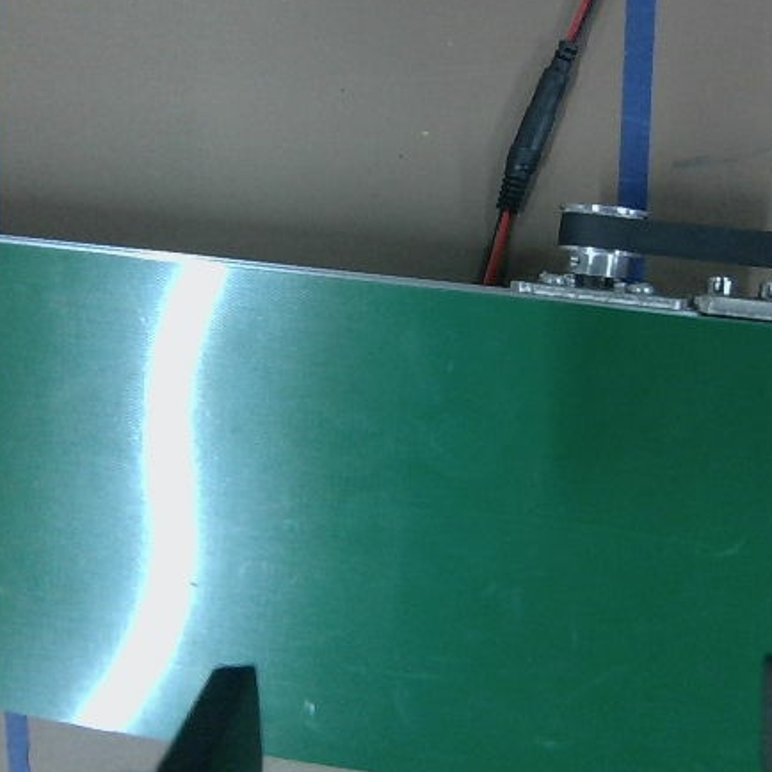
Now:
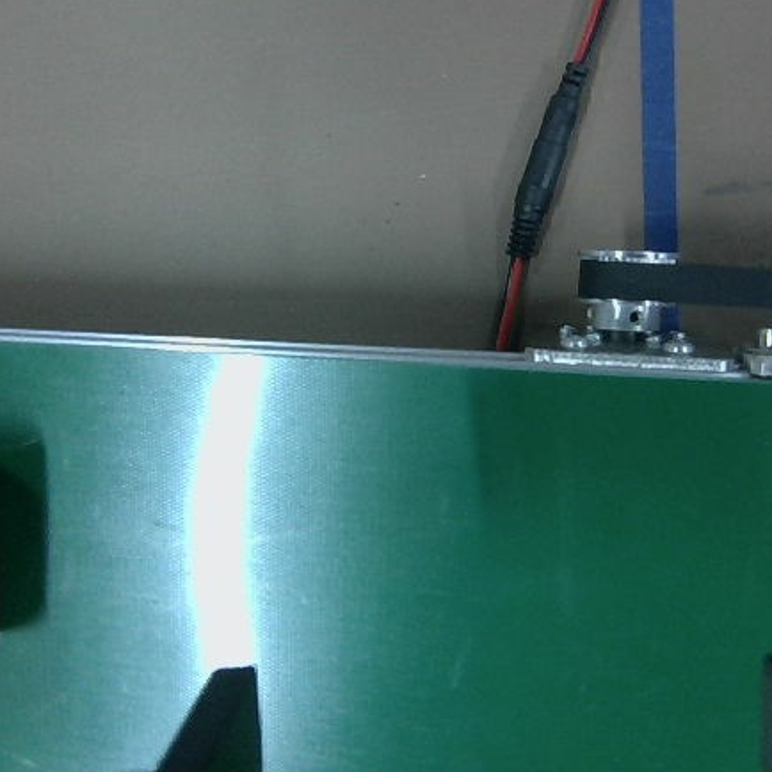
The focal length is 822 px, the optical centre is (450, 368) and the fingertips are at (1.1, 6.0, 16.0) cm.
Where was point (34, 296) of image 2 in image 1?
[60, 218]
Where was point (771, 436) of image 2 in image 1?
[714, 366]
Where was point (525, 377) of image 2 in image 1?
[509, 304]
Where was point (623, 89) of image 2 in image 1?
[607, 69]
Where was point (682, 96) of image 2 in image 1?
[658, 79]
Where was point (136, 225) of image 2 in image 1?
[159, 158]
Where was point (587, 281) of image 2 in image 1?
[567, 231]
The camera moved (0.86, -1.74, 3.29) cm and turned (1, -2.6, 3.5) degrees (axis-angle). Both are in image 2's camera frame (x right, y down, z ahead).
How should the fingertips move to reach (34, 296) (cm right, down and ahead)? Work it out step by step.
Same point in image 1: (60, 218)
Lens distortion: small
Corrected for the turn = (60, 218) rotated by (-1, 2.6, -3.5) degrees = (98, 258)
Parallax in x = 98 - 34 = 64 px
Pixels from centre = 98 - 450 = -352 px
Depth = (focal length · move right - pixels from centre · move ahead) / parallax = (822 · 0.86 - (-352) · 3.29) / 64 = (706.92 - (-1158.08)) / 64 = 1865 / 64 = 29.1 cm
Right of the camera = (x - centre x) · depth / focal length = (34 - 450) · 29.1 / 822 = -14.7 cm
Down from the camera = (y - centre y) · depth / focal length = (296 - 368) · 29.1 / 822 = -2.5 cm
Offset = (right, down, depth) - fingertips = (-14.7, -2.5, 29.1) - (1.1, 6.0, 16.0) = (-15.8, -8.5, 13.1) cm
Would the fingertips close on that exact spot? no
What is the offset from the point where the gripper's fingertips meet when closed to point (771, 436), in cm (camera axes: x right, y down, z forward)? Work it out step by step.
Same point in image 1: (714, 366)
Lens distortion: small
Corrected for the turn = (714, 366) rotated by (-1, 2.6, -3.5) degrees = (756, 363)
Parallax in y = 363 - 436 = -73 px
Pixels from centre = 363 - 368 = -5 px
Depth = (focal length · move down - pixels from centre · move ahead) / parallax = (822 · (-1.74) - (-5) · 3.29) / (-73) = (-1430.28 - (-16.45)) / (-73) = -1413.83 / (-73) = 19.4 cm
Right of the camera = (x - centre x) · depth / focal length = (771 - 450) · 19.4 / 822 = 7.6 cm
Down from the camera = (y - centre y) · depth / focal length = (436 - 368) · 19.4 / 822 = 1.6 cm
Offset = (right, down, depth) - fingertips = (7.6, 1.6, 19.4) - (1.1, 6.0, 16.0) = (6.5, -4.4, 3.4) cm
Would the fingertips close on that exact spot? no
